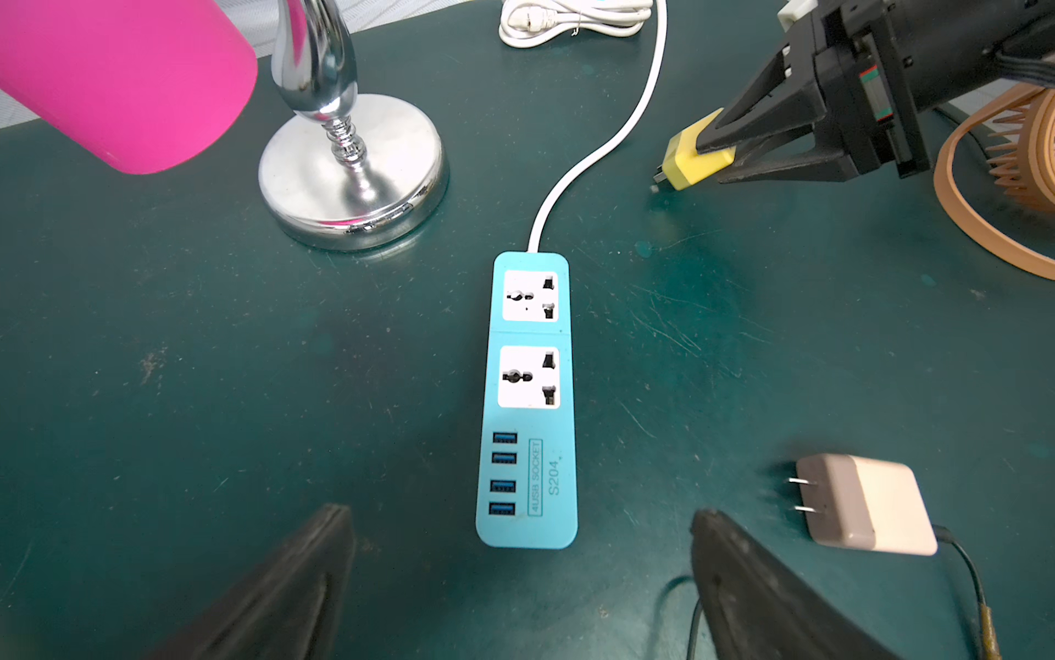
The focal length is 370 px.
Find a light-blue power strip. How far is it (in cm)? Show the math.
Position in the image: (528, 399)
Opposite edges: (526, 547), (535, 253)
Apparent size = sqrt((535 - 526)**2 + (547 - 253)**2) = 294 px
Real size ~ 15.2 cm
Depth = focal length * real size / apparent size = 370 * 15.2 / 294 = 19.1 cm
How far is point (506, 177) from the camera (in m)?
0.306
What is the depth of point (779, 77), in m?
0.219
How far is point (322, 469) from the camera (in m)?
0.208
